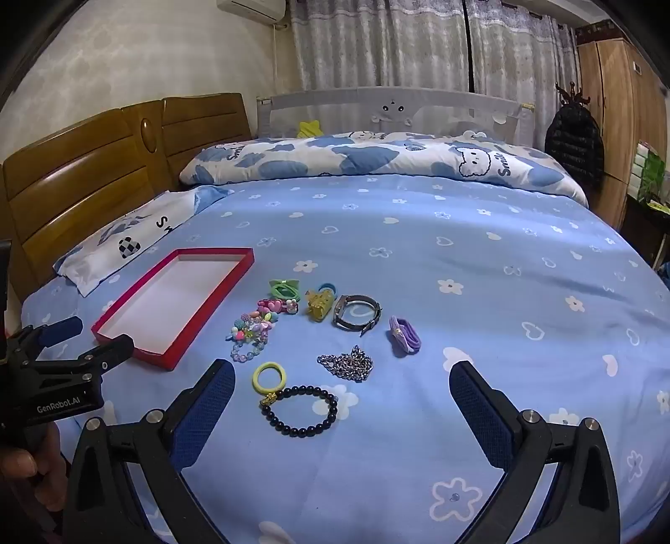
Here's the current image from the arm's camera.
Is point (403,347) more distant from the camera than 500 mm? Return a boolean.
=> False
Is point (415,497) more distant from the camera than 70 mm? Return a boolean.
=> True
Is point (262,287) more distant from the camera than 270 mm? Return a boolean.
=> True
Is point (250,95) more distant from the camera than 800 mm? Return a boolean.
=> True
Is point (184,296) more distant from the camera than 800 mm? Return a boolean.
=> False
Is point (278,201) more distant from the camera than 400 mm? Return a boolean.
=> True
